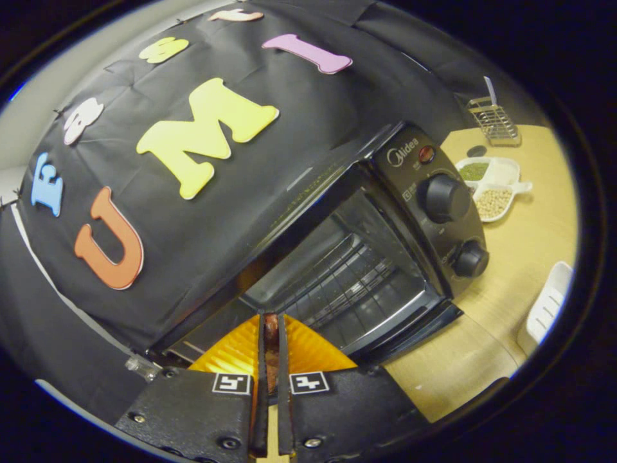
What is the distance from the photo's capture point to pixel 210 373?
0.183 feet

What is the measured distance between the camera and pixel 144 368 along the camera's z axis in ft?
0.730

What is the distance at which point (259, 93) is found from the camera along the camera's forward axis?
45.0 cm

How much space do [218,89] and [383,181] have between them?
24.79 inches

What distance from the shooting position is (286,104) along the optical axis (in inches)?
18.28

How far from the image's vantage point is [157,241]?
453 millimetres

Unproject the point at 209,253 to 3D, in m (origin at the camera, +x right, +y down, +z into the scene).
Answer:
(-0.252, 0.064, 0.483)

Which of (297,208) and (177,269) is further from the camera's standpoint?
(177,269)

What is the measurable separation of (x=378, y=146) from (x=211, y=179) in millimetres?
465

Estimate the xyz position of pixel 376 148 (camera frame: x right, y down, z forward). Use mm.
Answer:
(43, -57, 112)

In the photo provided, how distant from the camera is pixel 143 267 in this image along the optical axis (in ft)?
1.467

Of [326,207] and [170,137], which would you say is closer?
[326,207]

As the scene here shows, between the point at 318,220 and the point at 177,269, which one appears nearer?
the point at 318,220

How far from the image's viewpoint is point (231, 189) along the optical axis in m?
0.477

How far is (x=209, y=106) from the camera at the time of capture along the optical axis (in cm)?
43.7

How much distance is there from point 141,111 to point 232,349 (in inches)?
30.98

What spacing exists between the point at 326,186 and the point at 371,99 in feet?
1.988
